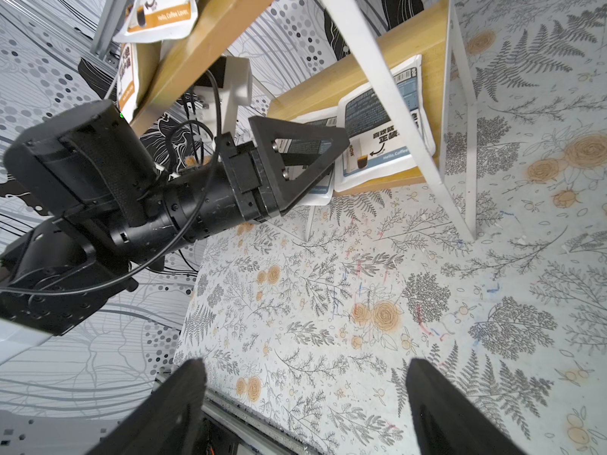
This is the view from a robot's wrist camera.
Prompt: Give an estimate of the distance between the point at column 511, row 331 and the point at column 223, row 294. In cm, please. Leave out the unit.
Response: 57.9

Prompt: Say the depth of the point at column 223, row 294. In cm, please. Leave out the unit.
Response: 65.5

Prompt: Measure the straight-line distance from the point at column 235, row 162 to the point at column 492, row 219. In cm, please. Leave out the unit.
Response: 31.2

